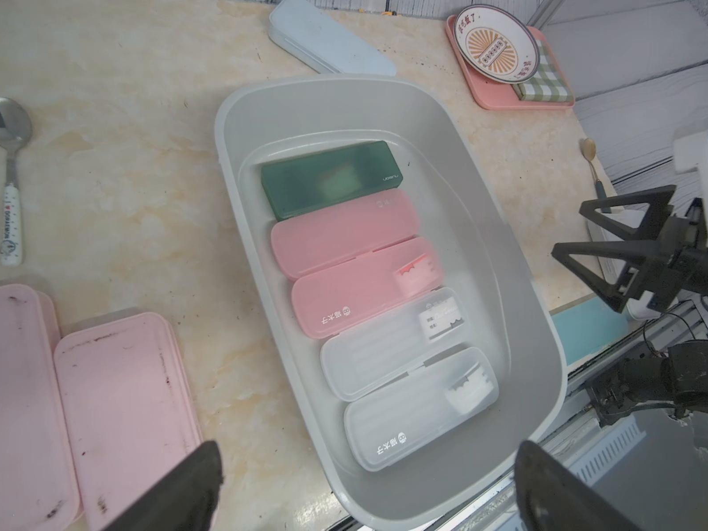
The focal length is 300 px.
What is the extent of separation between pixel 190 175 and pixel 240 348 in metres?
0.21

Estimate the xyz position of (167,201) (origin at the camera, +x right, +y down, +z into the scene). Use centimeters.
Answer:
(-21.9, -6.9, 35.6)

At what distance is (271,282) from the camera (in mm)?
352

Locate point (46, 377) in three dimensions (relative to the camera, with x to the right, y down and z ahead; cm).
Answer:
(-26.5, 9.0, 25.6)

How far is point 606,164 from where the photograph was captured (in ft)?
2.27

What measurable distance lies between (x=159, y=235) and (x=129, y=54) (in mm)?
237

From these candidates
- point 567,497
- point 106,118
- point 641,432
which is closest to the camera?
point 567,497

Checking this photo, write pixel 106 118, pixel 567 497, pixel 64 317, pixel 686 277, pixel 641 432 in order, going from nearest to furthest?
pixel 567 497 → pixel 686 277 → pixel 64 317 → pixel 106 118 → pixel 641 432

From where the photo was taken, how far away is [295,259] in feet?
1.18

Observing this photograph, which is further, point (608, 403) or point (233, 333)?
point (608, 403)

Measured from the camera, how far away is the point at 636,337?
0.52 metres

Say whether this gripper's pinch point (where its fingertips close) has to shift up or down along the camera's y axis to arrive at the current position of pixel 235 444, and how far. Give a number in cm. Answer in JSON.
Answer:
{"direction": "down", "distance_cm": 11.9}

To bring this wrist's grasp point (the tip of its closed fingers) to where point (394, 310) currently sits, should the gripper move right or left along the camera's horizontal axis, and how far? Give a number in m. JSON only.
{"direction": "right", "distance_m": 0.052}

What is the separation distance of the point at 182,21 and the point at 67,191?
27.9 cm

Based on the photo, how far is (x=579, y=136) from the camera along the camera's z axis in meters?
0.67

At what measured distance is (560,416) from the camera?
43.2 cm

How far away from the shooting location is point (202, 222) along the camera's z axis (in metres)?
0.36

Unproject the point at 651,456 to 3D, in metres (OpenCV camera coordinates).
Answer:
(0.482, 0.289, 0.458)

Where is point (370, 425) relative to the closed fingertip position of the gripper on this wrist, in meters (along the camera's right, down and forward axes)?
(0.017, 0.120, 0.246)

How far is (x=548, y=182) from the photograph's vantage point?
58.4 cm

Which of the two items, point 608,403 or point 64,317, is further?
point 608,403

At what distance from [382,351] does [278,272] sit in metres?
0.16

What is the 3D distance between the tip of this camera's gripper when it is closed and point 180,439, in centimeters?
25.6

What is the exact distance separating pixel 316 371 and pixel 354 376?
0.154 feet

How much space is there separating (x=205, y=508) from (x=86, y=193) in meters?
0.38

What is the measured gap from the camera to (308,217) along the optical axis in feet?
1.25

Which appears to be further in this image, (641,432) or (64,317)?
(641,432)
